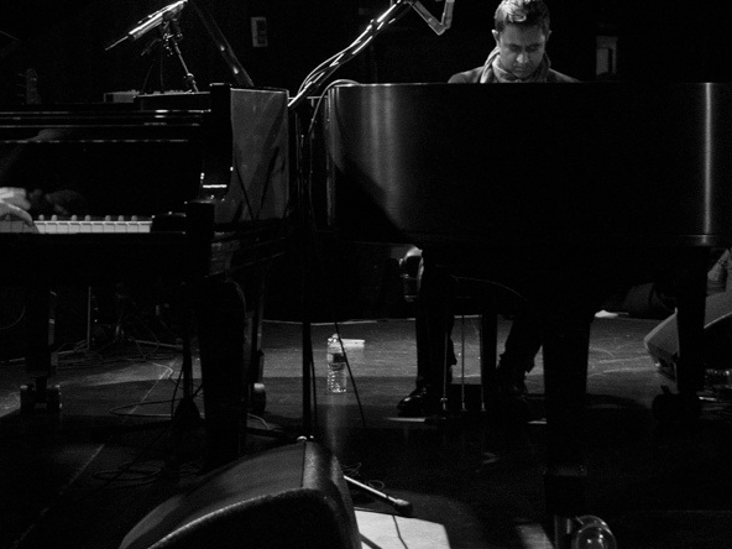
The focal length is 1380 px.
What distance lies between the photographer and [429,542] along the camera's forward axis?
374cm

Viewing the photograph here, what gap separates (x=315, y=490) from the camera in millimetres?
2625

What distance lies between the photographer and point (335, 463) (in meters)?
2.93

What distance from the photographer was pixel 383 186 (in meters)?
3.57

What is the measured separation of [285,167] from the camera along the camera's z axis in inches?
168

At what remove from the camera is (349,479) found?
171 inches

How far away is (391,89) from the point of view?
3.47m

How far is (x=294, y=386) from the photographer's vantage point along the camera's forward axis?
640 cm

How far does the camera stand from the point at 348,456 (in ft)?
15.9
